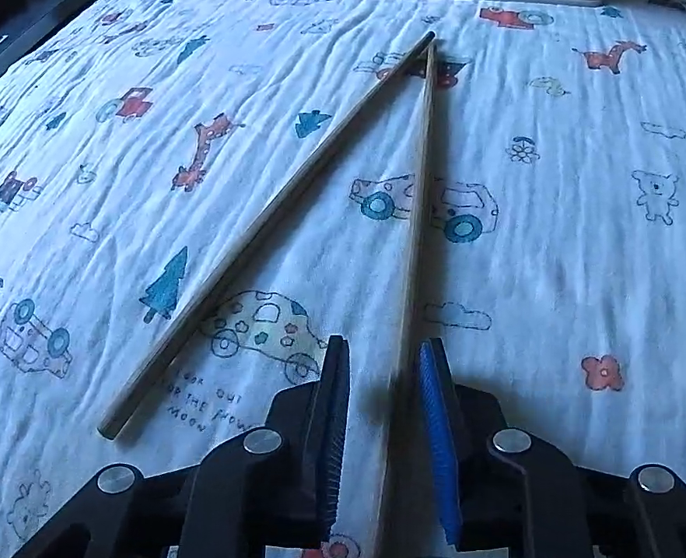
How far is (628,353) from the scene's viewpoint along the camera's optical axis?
12.1 cm

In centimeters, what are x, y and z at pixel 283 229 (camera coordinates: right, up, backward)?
(-2.2, 1.7, -17.2)

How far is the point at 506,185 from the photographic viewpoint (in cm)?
16.4

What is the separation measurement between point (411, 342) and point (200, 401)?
6.7 centimetres

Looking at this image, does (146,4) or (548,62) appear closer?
(548,62)

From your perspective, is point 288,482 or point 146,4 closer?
point 288,482

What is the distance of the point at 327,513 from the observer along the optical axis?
7.2cm

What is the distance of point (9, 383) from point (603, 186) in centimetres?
24.3

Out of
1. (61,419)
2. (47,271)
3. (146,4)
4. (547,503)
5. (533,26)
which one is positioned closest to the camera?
(547,503)

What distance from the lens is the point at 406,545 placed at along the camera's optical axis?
10.6 cm

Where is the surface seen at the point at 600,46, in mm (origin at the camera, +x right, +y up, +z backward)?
(137, 122, -207)

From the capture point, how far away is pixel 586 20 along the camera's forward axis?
22.9 cm

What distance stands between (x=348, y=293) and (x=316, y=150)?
0.068 meters

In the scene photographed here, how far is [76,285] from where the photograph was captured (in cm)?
17.9

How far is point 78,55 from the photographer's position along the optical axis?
0.331m

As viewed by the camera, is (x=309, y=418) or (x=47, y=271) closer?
(x=309, y=418)

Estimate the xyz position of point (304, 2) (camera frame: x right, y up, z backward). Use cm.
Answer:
(-3.0, 19.3, -29.7)

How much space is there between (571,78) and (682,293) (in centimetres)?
12.1

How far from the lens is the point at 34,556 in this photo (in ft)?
0.170

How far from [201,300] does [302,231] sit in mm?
43

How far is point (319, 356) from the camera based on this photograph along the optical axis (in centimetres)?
14.1

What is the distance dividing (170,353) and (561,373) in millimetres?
120

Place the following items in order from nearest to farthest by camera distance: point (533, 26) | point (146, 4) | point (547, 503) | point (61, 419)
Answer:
1. point (547, 503)
2. point (61, 419)
3. point (533, 26)
4. point (146, 4)
